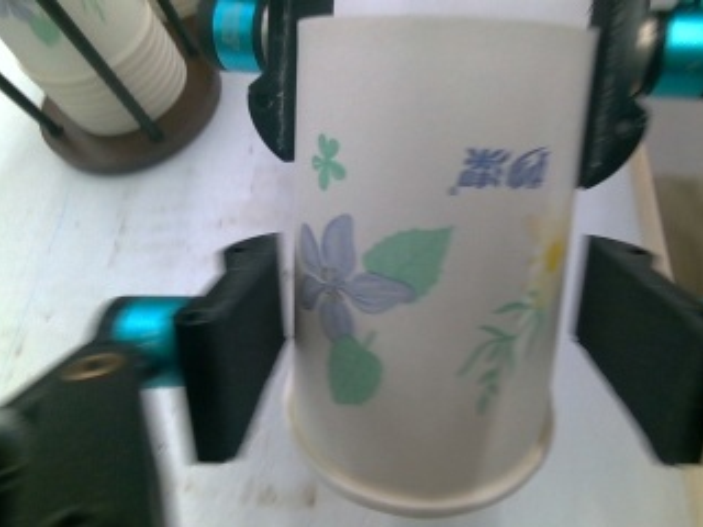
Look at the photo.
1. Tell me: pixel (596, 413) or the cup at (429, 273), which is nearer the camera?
The cup at (429, 273)
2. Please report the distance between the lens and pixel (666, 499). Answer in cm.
16.7 centimetres
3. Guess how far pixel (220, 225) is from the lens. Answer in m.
0.255 metres
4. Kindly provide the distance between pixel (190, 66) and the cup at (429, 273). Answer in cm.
27.1 centimetres
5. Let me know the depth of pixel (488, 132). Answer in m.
0.069 metres
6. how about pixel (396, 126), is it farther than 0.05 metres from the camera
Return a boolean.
True
